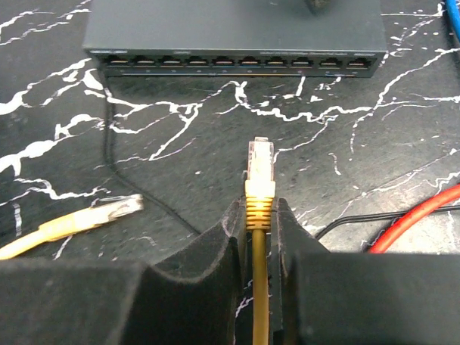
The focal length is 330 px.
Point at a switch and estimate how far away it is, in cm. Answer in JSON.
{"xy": [236, 20], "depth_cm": 17.5}
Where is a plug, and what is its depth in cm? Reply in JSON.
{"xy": [260, 164], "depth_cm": 15.0}
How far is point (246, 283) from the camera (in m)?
0.16
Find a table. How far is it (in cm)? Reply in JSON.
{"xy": [46, 81], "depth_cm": 18.6}
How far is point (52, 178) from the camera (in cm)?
16.9
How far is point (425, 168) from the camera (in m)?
0.18
